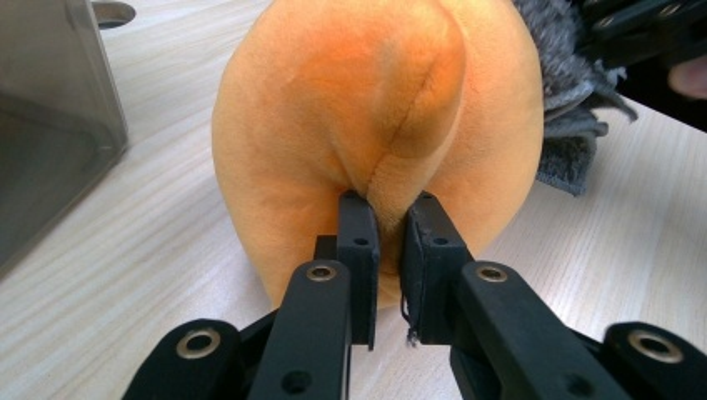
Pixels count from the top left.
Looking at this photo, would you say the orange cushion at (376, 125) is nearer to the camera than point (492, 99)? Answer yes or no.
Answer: yes
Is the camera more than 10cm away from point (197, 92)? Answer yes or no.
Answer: yes
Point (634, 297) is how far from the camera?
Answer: ~18.2cm
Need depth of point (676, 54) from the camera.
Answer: ~13.7cm
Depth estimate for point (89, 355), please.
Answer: ~13.5cm
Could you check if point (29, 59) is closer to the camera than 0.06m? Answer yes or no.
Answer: no
